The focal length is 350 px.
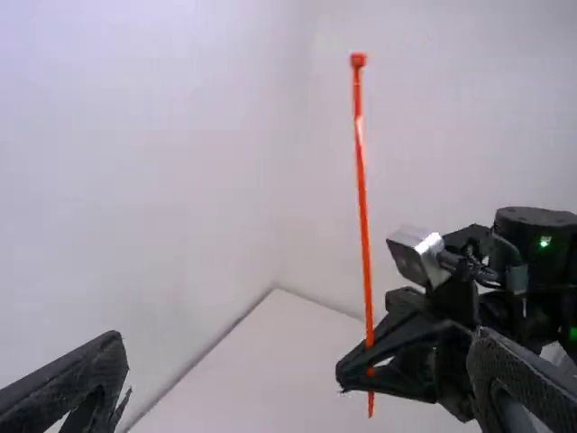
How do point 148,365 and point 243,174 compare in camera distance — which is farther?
point 243,174

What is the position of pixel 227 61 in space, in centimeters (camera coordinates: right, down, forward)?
(-11.6, -26.8, 59.4)

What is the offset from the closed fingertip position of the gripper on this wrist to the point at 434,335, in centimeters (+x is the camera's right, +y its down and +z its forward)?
(9.8, 4.8, 15.5)

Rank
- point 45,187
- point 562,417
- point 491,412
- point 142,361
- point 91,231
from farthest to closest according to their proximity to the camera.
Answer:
1. point 142,361
2. point 91,231
3. point 45,187
4. point 491,412
5. point 562,417

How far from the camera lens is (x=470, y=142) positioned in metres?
0.824

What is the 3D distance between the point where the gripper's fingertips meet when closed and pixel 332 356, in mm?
839

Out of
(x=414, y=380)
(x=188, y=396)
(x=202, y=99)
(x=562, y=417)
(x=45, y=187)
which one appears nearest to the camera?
(x=562, y=417)

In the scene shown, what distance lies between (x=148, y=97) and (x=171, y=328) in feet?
1.370

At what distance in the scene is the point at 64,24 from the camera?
34.1 cm

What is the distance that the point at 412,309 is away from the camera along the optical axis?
0.900 ft

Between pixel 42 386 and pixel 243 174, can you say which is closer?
pixel 42 386

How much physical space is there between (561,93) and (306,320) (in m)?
0.805

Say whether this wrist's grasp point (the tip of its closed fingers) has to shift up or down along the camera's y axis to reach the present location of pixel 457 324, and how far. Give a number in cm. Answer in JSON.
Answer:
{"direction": "down", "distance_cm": 4.2}

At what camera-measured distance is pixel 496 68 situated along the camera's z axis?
76.6cm

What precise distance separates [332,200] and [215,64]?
1.735ft

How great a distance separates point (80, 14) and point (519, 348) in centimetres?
45.0

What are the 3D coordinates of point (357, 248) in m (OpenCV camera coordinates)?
(0.174, 0.081, 1.006)

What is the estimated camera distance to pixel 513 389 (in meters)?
0.075

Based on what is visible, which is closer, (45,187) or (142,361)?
(45,187)

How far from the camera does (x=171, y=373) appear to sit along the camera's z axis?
0.700m

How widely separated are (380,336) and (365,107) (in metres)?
0.747

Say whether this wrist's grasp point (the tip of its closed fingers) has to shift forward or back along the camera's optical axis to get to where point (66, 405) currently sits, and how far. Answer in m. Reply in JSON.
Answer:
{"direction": "back", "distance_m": 0.024}

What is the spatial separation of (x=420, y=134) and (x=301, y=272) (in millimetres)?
529

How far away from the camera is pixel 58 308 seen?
42.7 centimetres

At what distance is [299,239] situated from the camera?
1.072m

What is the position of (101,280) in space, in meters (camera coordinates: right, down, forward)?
(-0.266, 0.082, 0.477)

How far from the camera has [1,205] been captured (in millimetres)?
337
